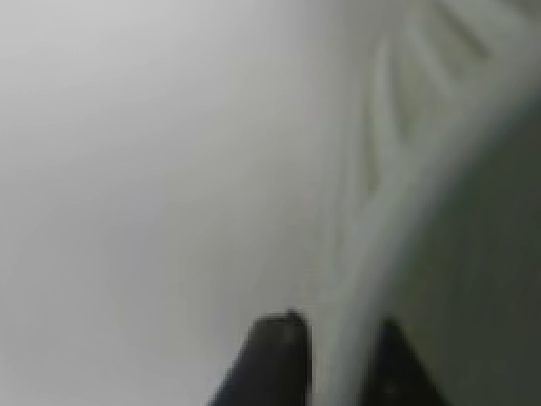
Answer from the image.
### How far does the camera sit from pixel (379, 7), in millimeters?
137 mm.

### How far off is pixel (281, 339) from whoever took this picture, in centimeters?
Roughly 11.2 cm from the viewpoint.

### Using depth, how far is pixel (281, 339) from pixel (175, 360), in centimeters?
About 4.8 cm, straight-line.

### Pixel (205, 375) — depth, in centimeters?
Close to 15.8 cm.

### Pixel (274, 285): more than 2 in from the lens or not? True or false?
true

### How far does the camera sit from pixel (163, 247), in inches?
Looks like 5.9 in.

